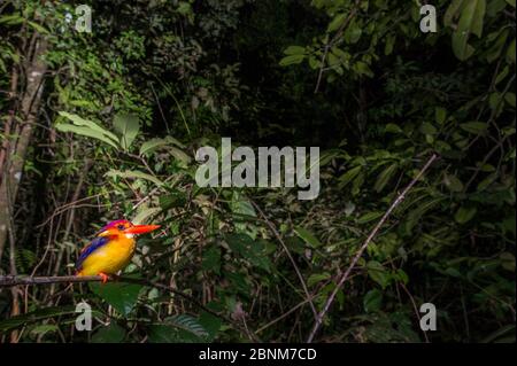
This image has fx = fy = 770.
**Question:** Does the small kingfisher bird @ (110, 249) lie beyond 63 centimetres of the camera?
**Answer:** yes

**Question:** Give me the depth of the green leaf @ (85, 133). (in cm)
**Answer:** 108.1

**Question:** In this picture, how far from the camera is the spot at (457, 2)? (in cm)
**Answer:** 113.4

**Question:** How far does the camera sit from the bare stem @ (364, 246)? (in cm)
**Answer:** 109.6

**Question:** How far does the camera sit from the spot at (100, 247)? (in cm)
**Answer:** 107.0

